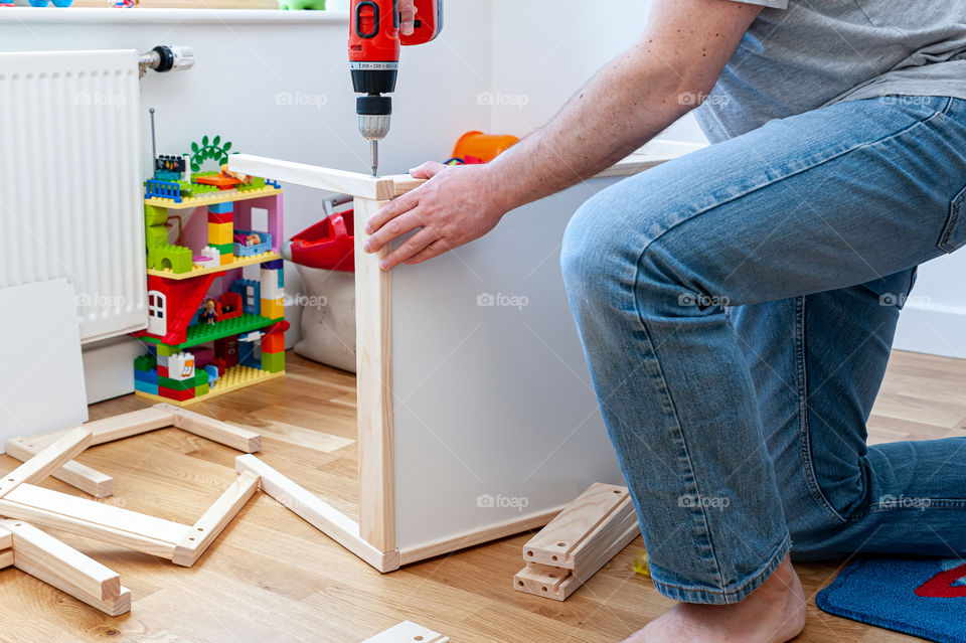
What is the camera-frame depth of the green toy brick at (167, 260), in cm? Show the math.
Edges: (147, 254), (192, 262)
Actual size across the view ≈ 8.7 cm
Size in pixels = √((192 - 147)² + (262 - 254)²) = 46 px
Focal length ≈ 980 px
Depth = focal length × actual size / size in pixels = 980 × 8.7 / 46 = 185.3 cm
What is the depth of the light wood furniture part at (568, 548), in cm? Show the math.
Edges: (514, 588), (627, 489)
Actual size across the view ≈ 18.7 cm
Size in pixels = √((627 - 514)² + (588 - 489)²) = 150 px
Depth = focal length × actual size / size in pixels = 980 × 18.7 / 150 = 122.2 cm
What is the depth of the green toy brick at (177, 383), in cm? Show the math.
Edges: (157, 383), (196, 383)
Actual size across the view ≈ 7.4 cm
Size in pixels = 196 - 157 = 39 px
Depth = focal length × actual size / size in pixels = 980 × 7.4 / 39 = 185.9 cm
